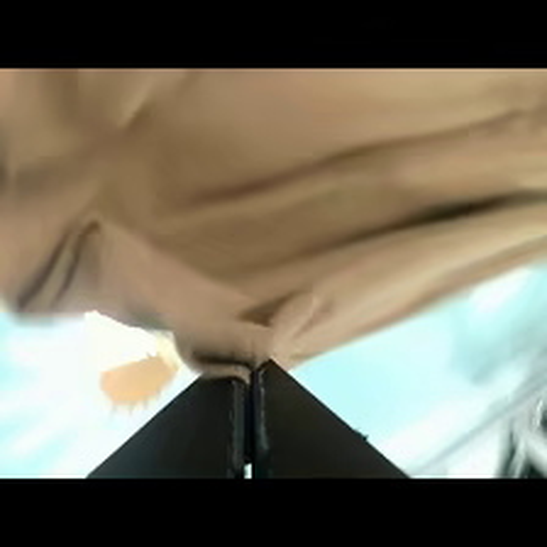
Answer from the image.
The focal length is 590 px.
**need distance point <531, 345> to point <511, 311>
(Unit: inches) Reply in plain English.**
3.5 inches or so.

**Tell me the distance from the camera to point <135, 411>. (Unit: inches) Reply in plain English.**
Point <135, 411> sits about 9.6 inches away.

**Is the separation between point <472, 413> and the camera under 10 inches?**
Nope.

**Depth to point <174, 379>, please. (Unit: inches) Reply in plain English.**
Around 9.9 inches.

**depth from camera for point <540, 326>
(Unit: inches) Reply in plain English.**
I'd say 21.0 inches.

